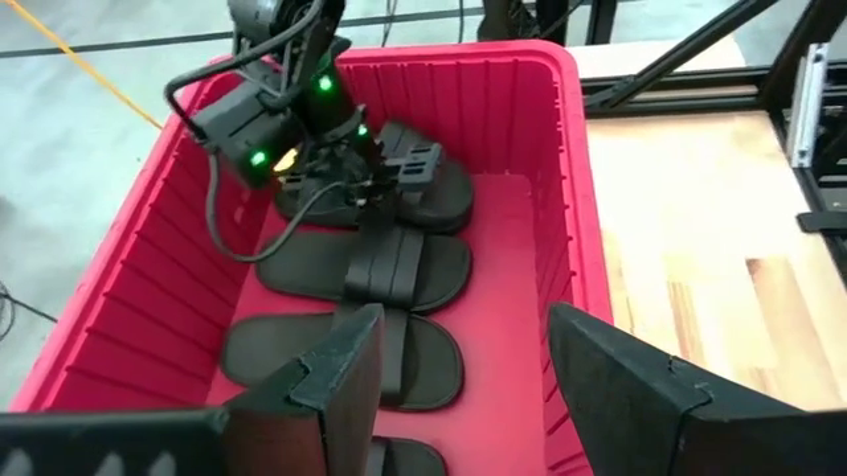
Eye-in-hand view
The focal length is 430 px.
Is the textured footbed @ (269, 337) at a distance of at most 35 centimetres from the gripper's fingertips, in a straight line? No.
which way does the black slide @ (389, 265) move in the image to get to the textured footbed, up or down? Down.
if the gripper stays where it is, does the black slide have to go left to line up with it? No.
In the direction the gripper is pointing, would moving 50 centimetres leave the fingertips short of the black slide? No.
